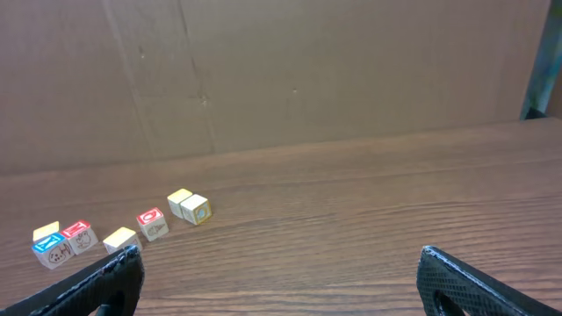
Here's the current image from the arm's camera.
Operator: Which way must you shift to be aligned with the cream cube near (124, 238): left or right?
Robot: left
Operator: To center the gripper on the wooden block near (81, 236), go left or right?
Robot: Left, I think.
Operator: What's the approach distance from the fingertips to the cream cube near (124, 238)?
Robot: 21.4 centimeters along the approach axis.
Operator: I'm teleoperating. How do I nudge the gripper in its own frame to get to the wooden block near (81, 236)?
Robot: Move 27.4 centimeters to the left, 19.1 centimeters down and 23.5 centimeters forward.
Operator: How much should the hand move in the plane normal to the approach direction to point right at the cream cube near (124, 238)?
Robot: In gripper coordinates, pointing the fingers straight at the cream cube near (124, 238) calls for a shift of 20.0 centimeters to the left and 17.5 centimeters down.
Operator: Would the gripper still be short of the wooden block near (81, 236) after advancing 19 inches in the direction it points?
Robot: no
